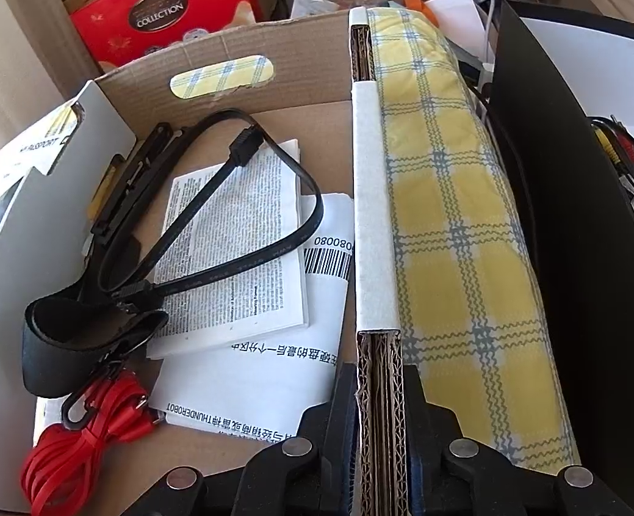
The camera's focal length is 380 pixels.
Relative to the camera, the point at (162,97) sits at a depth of 21 cm.
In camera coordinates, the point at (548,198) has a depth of 18 cm.
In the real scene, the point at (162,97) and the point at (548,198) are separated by 24 cm, point to point.
